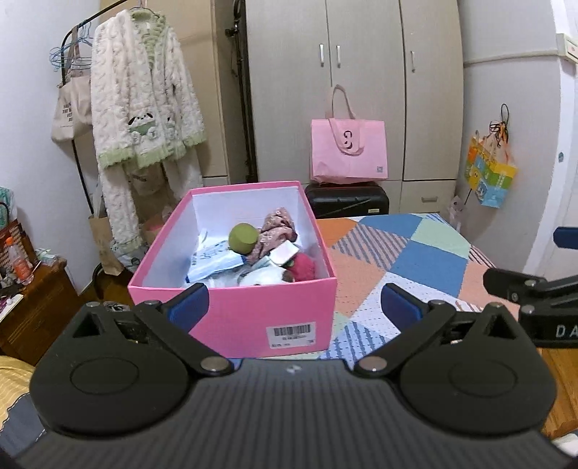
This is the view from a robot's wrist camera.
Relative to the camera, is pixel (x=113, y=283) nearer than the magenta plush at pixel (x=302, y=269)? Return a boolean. false
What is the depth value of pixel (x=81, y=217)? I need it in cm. 115.6
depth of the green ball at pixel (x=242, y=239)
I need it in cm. 35.3
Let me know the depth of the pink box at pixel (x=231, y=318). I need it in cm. 24.1
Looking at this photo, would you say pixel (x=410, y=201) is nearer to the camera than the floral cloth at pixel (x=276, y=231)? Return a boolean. false
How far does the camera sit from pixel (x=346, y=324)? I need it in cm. 32.0
